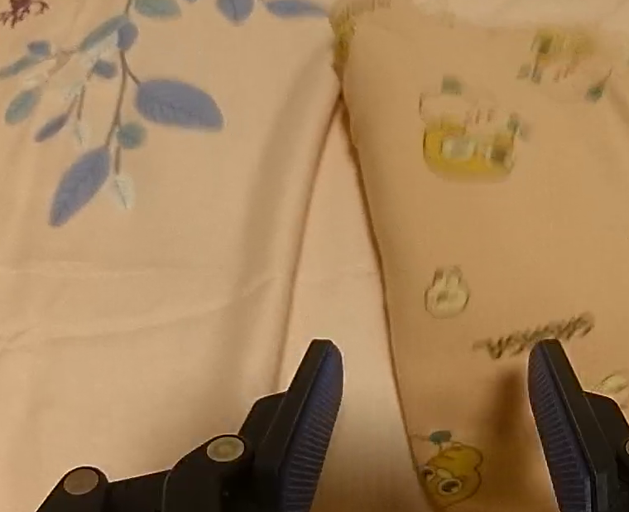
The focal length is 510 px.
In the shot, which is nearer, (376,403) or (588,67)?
(376,403)

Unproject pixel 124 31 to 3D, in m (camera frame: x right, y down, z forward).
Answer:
(-0.122, -0.129, 0.274)

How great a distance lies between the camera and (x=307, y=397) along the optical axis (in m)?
0.095

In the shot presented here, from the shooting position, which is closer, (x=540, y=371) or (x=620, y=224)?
(x=540, y=371)

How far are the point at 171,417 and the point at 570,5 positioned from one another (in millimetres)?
353

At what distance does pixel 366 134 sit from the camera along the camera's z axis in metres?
0.185

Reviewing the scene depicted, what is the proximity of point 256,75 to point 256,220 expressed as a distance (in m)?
0.091

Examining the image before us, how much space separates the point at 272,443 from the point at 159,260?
12.0 centimetres

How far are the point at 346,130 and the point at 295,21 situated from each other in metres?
0.100

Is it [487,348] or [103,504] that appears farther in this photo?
[487,348]

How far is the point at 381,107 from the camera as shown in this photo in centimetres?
18.1

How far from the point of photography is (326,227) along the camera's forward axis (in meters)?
0.193

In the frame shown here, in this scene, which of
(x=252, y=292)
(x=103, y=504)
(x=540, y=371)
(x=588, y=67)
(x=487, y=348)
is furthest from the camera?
(x=588, y=67)

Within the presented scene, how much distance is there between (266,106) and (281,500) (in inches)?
7.53

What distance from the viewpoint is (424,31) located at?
7.82 inches

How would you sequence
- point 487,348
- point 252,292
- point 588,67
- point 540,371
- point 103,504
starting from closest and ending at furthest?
point 103,504 → point 540,371 → point 487,348 → point 252,292 → point 588,67

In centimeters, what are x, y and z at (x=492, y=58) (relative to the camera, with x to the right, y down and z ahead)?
(7.5, -8.6, 20.0)

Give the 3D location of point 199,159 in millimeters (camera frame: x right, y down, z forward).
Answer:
(-51, -40, 215)

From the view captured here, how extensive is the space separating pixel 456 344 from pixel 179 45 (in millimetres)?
219

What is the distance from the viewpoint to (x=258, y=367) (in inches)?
6.42

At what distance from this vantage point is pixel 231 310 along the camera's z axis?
0.574ft

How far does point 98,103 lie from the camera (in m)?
0.238

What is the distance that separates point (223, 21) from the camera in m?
0.277
